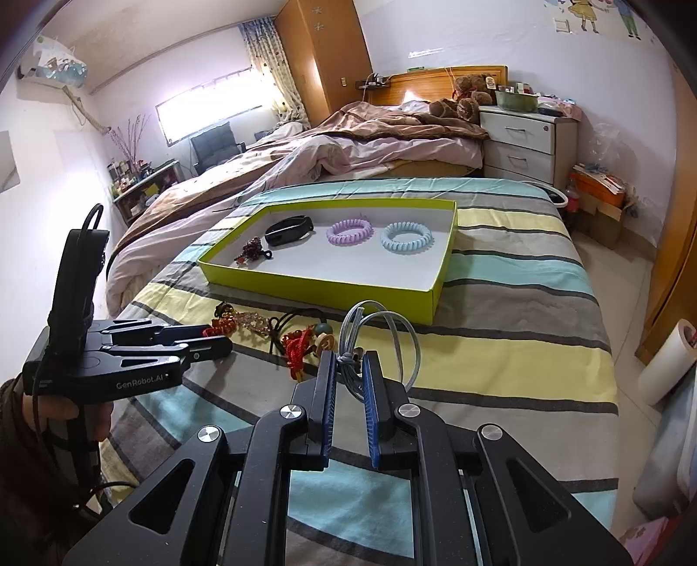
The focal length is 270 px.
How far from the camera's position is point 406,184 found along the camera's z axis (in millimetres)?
400

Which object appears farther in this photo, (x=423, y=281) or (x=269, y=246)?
(x=269, y=246)

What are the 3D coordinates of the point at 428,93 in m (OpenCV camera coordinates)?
(0.603, -1.461, 1.507)

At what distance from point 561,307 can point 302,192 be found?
44.5 centimetres

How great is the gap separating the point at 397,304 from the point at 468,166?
1166 millimetres

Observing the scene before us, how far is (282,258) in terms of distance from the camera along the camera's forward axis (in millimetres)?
306

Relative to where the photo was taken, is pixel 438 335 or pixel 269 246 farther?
pixel 269 246

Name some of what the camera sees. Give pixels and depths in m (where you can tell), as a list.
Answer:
- green tray (349, 285): 0.193 m
- grey hair tie (384, 335)

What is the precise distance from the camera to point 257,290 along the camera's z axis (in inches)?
10.32

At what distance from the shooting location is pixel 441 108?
1.094 meters

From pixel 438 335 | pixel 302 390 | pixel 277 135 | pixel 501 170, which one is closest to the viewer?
pixel 302 390

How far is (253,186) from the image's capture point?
2.535 feet

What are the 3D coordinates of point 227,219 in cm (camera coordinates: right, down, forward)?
(-23.9, -14.6, 48.8)

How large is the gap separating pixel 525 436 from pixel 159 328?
0.950 feet

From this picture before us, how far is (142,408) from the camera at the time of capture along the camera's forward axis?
17.6 centimetres

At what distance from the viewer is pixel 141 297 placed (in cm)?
32.8

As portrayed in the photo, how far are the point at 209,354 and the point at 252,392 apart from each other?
0.161ft

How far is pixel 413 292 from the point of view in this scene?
0.564 ft
